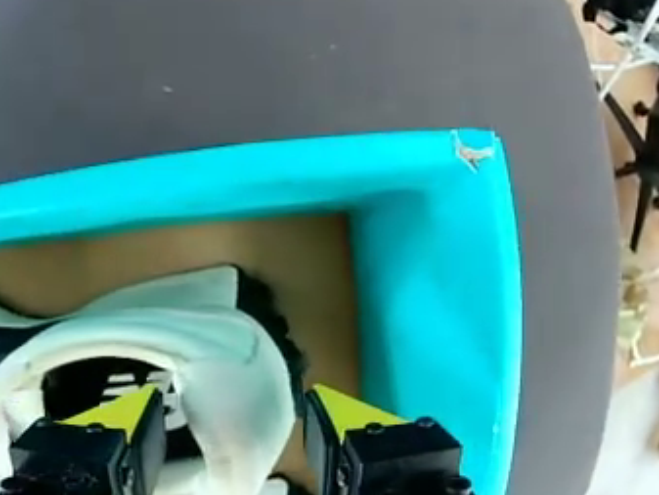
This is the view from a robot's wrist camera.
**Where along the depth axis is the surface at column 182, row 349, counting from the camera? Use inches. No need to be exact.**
Around 5 in.

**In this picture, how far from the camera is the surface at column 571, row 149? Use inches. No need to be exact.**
Somewhere near 10 in.

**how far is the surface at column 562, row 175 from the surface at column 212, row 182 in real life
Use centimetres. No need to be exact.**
About 27 cm.

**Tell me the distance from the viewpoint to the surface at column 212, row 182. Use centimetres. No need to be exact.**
The depth is 8 cm.

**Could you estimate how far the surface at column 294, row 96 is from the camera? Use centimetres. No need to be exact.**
22 cm or so.

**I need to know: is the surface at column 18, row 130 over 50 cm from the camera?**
No

